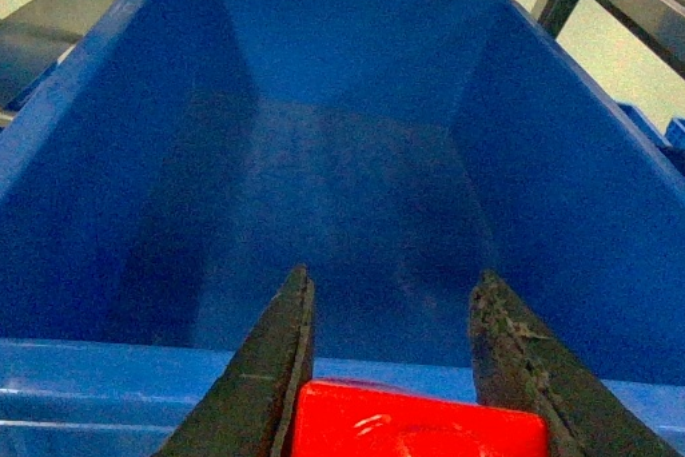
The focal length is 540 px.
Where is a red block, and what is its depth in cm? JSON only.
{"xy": [421, 432], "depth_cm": 6.5}
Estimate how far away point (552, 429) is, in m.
0.067
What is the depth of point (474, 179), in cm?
57.1
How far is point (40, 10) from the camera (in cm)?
62.6
